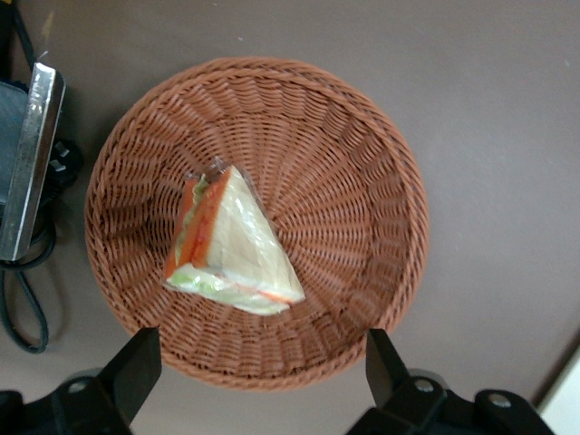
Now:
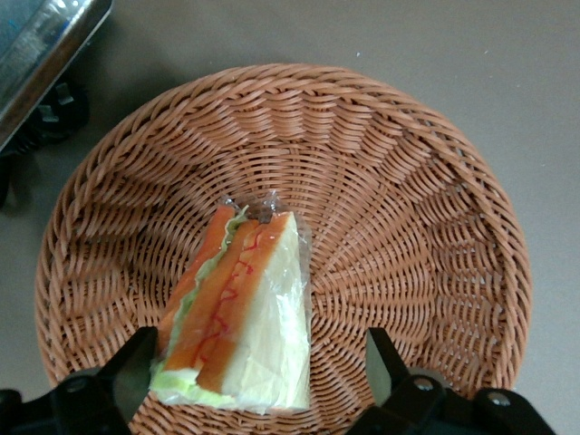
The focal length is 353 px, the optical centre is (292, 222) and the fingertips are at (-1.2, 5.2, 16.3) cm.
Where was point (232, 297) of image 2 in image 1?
[205, 224]
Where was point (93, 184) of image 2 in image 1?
[101, 196]
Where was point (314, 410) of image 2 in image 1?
[313, 300]
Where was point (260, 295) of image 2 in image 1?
[221, 216]
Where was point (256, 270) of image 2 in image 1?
[215, 205]
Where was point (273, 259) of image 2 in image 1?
[225, 195]
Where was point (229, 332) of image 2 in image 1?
[205, 238]
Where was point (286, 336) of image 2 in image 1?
[255, 242]
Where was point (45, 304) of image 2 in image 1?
[104, 283]
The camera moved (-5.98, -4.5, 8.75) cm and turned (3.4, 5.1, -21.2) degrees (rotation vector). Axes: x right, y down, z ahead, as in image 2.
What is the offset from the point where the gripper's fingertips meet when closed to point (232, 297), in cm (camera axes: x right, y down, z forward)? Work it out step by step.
Same point in image 1: (205, 224)
Lens distortion: small
Corrected for the turn = (205, 224) rotated by (-3.4, -5.1, 21.2) degrees = (173, 207)
Shift in y = 207 − 297 = -90 px
Pixels from centre = 207 − 222 = -15 px
Depth = (focal length × move down − pixels from centre × move ahead) ÷ shift = (353 × (-4.5) − (-15) × 8.75) ÷ (-90) = (-1588.5 − (-131.25)) ÷ (-90) = -1457.25 ÷ (-90) = 16.2 cm
Right of the camera = (x − centre x) × depth ÷ focal length = (232 − 292) × 16.2 ÷ 353 = -2.8 cm
Down from the camera = (y − centre y) × depth ÷ focal length = (297 − 222) × 16.2 ÷ 353 = 3.4 cm
Offset = (right, down, depth) − fingertips = (-2.8, 3.4, 16.2) − (-1.2, 5.2, 16.3) = (-1.6, -1.8, -0.1) cm
Is that point where the fingertips would close? maybe
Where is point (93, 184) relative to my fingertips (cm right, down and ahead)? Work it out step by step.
Same point in image 1: (101, 196)
Lens distortion: small
Corrected for the turn = (101, 196) rotated by (-3.4, -5.1, 21.2) degrees = (81, 140)
Shift in y = 140 − 184 = -44 px
Pixels from centre = 140 − 222 = -82 px
Depth = (focal length × move down − pixels from centre × move ahead) ÷ shift = (353 × (-4.5) − (-82) × 8.75) ÷ (-44) = (-1588.5 − (-717.5)) ÷ (-44) = -871 ÷ (-44) = 19.8 cm
Right of the camera = (x − centre x) × depth ÷ focal length = (93 − 292) × 19.8 ÷ 353 = -11.2 cm
Down from the camera = (y − centre y) × depth ÷ focal length = (184 − 222) × 19.8 ÷ 353 = -2.1 cm
Offset = (right, down, depth) − fingertips = (-11.2, -2.1, 19.8) − (-1.2, 5.2, 16.3) = (-10.0, -7.3, 3.5) cm
Is that point where the fingertips would close? no
